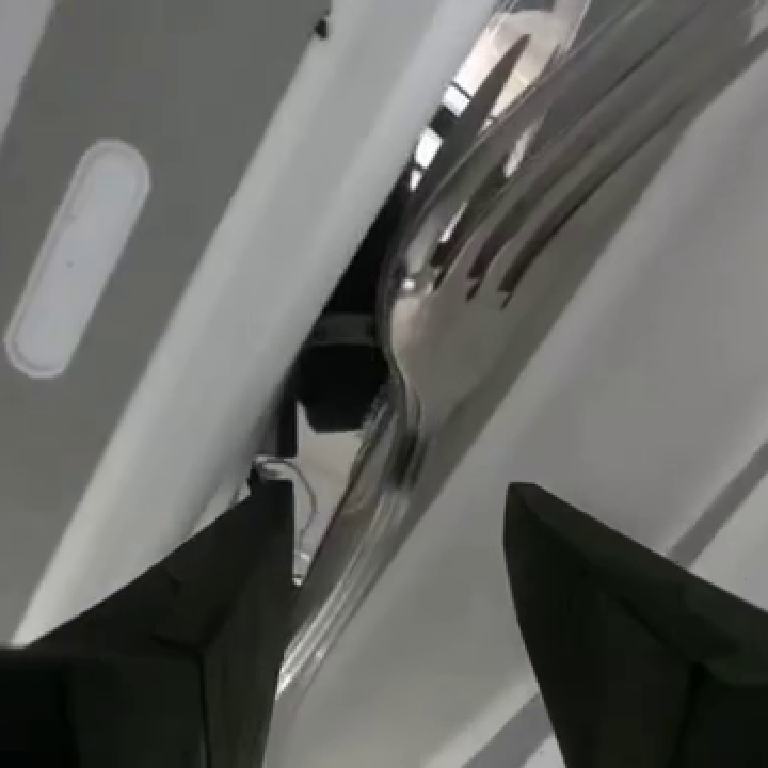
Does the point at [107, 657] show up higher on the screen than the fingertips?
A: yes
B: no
B: no

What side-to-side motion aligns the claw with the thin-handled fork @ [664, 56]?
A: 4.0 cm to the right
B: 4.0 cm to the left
A: 4.0 cm to the right

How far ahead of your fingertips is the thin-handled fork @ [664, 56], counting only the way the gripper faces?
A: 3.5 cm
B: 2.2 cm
B: 2.2 cm

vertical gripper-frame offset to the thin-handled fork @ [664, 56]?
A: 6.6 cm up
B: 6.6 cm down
A: 6.6 cm up

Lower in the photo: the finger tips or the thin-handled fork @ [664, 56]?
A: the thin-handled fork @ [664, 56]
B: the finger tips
B: the finger tips

